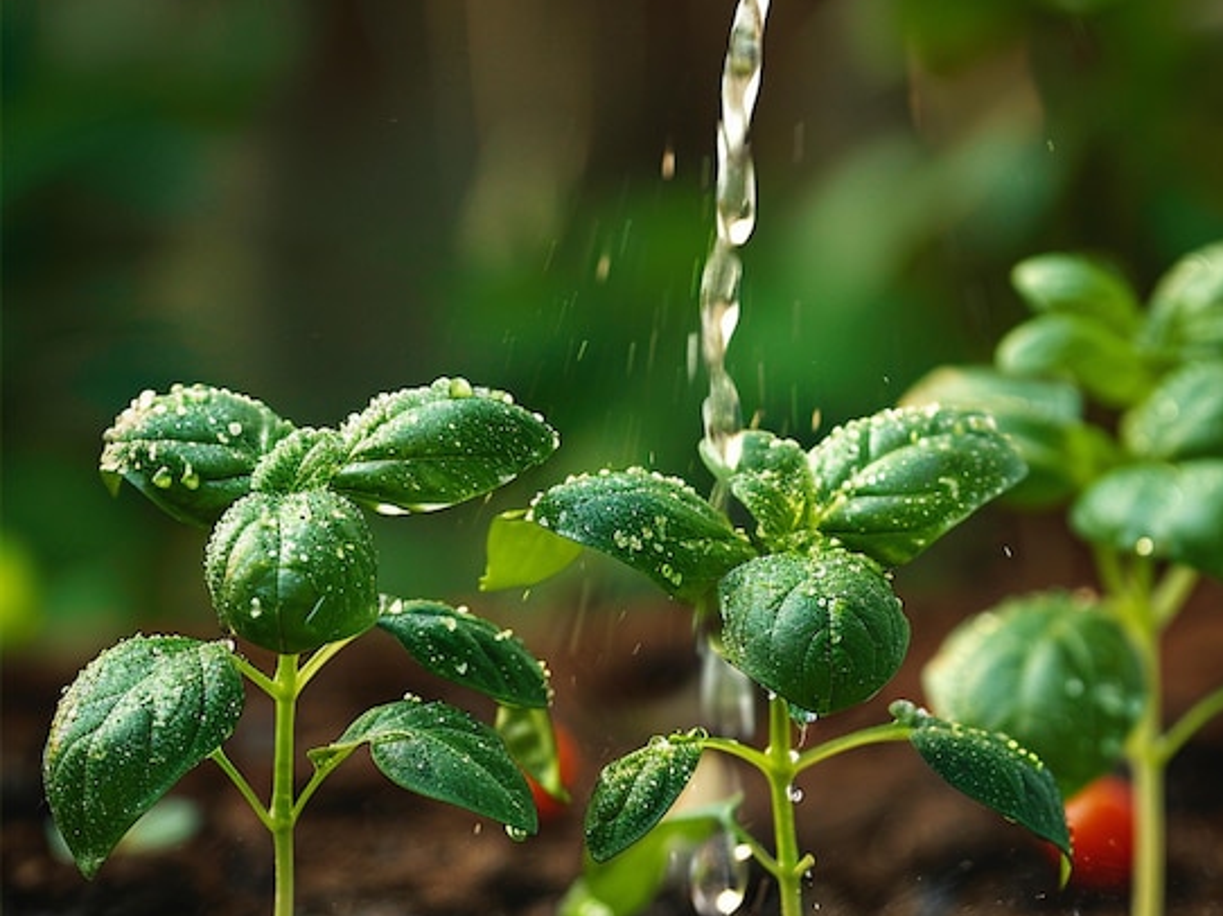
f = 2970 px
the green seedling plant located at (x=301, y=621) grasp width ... 8.3 cm
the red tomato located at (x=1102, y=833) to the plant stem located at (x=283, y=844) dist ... 22.6 cm
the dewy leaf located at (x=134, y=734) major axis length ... 3.7 cm
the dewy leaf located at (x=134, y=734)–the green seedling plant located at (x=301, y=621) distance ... 3.2 cm
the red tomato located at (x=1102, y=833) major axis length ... 2.5 cm
